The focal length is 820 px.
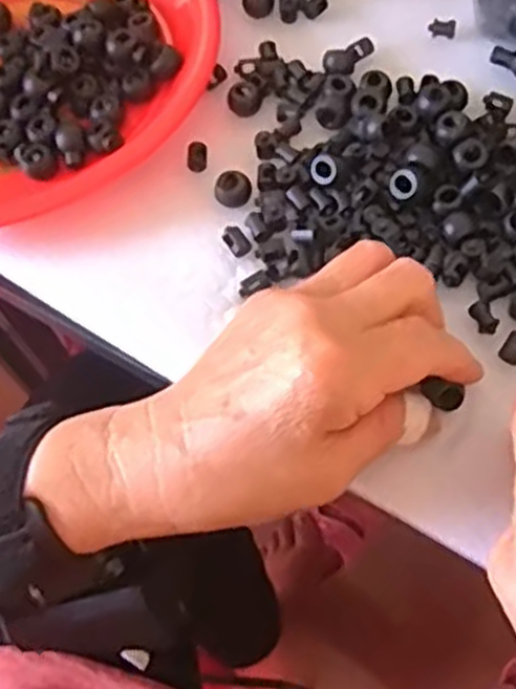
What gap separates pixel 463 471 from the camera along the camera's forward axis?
33.2cm

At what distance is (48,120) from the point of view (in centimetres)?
42.0

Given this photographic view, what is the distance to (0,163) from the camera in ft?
1.375

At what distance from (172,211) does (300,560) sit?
2.350 ft

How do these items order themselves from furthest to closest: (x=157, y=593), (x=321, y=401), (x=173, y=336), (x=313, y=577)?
(x=313, y=577) → (x=157, y=593) → (x=173, y=336) → (x=321, y=401)

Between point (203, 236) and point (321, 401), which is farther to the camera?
point (203, 236)

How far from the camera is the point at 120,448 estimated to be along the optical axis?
11.73 inches

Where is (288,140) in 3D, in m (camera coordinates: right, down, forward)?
(0.016, -0.103, 0.407)

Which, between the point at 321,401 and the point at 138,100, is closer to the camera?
the point at 321,401

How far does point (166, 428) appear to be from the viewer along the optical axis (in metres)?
0.295

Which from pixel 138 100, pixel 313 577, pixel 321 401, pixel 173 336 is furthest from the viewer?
pixel 313 577

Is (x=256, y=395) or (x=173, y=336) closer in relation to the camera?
(x=256, y=395)

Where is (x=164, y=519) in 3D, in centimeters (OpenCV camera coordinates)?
(-3.1, 5.9, 29.3)

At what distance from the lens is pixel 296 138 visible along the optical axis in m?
0.405

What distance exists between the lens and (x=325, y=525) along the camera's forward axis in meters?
1.037

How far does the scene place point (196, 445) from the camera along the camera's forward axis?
0.287m

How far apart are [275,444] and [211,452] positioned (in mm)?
22

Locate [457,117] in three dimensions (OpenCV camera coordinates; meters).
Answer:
(0.097, -0.110, 0.384)

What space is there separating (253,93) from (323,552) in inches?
28.80

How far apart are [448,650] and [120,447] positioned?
30.44 inches

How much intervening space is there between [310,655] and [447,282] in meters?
0.745

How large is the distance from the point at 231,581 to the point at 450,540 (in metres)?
0.534

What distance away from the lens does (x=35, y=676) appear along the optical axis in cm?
48.5
